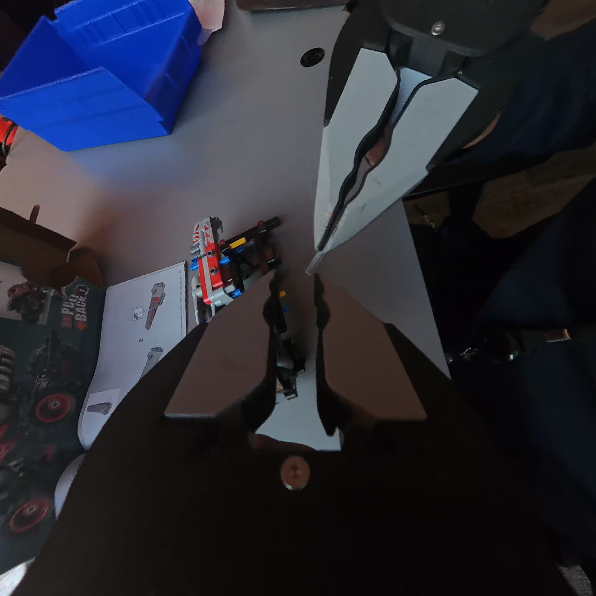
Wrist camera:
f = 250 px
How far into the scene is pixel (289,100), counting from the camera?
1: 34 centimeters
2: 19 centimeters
1
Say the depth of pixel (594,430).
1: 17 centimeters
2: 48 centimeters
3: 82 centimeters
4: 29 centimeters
1
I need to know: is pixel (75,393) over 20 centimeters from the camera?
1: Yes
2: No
1
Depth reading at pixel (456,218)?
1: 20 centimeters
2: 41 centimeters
2
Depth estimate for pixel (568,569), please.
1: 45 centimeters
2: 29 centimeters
1
